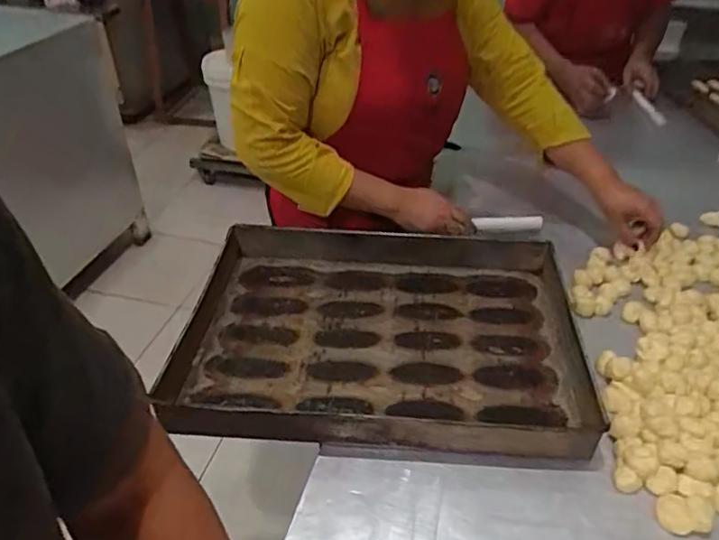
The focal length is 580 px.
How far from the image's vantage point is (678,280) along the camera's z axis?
895 millimetres

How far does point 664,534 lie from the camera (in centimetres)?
58.2

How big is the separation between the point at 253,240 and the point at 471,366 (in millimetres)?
416

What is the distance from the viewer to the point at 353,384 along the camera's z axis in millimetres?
749

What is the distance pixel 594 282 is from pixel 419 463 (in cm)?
43.3

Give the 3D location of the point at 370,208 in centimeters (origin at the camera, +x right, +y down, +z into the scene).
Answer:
(2.0, -10.8, 101.7)

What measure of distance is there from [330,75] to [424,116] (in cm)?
23.0

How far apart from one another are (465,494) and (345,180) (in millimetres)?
516

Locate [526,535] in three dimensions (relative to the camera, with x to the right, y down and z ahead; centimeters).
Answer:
(17.0, 27.0, 58.2)

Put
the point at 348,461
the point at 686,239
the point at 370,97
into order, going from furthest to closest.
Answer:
the point at 370,97, the point at 686,239, the point at 348,461

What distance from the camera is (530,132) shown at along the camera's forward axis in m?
1.049

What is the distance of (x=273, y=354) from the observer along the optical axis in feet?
2.611

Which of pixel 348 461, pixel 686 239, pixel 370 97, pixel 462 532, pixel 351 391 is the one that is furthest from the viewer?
pixel 370 97

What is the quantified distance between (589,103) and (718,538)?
1210 millimetres

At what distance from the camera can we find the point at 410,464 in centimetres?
65.2

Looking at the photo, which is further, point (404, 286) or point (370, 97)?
point (370, 97)

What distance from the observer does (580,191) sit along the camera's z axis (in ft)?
3.371

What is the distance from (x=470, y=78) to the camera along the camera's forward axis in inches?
44.86

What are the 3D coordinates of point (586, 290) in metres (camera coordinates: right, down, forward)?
(0.343, 0.031, 0.854)

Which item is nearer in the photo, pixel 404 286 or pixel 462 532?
pixel 462 532

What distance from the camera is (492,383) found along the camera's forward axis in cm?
74.7

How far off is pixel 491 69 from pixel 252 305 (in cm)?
60.9

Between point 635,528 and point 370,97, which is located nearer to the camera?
point 635,528
